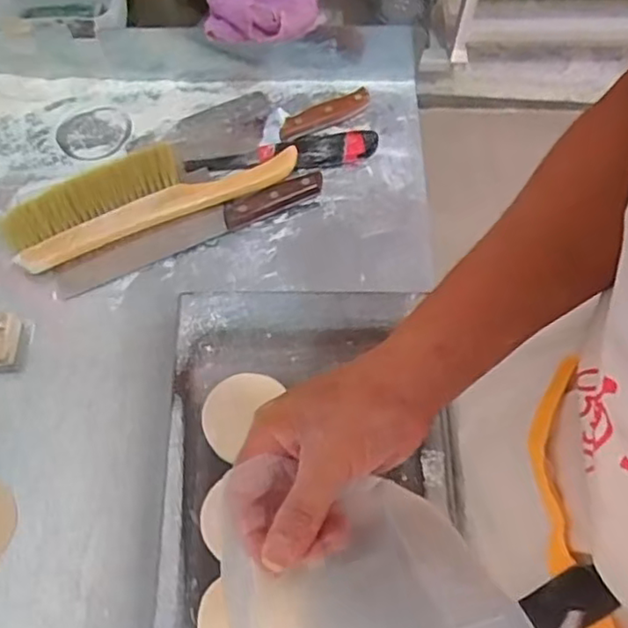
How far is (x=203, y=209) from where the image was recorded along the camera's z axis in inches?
28.62

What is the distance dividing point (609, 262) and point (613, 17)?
212.2 cm

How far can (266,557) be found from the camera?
0.344 m

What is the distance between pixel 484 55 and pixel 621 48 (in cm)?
55.5

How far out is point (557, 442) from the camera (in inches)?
16.55

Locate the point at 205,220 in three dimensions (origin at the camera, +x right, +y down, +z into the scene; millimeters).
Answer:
(-129, -111, 729)

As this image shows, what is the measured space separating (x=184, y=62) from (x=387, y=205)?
34.7 centimetres

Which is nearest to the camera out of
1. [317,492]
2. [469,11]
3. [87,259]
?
[317,492]

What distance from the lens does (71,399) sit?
0.640 metres

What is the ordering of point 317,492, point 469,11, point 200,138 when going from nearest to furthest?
point 317,492
point 200,138
point 469,11

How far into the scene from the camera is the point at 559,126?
204.0cm

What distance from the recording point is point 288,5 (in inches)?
28.83

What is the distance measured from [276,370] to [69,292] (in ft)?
0.850

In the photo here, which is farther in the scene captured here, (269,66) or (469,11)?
(469,11)

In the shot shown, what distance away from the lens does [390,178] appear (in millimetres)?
788

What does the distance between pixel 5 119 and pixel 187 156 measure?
0.255m

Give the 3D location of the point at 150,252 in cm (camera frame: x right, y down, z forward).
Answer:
(-19.0, -7.1, 71.4)

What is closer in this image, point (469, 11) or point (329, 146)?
point (329, 146)

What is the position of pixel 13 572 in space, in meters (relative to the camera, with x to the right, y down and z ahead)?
(-0.282, 0.242, 0.573)

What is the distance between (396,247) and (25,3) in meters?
0.584

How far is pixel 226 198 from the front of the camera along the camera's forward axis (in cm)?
73.1

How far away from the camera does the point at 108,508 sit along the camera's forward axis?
60.5 cm

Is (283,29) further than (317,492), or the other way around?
(283,29)
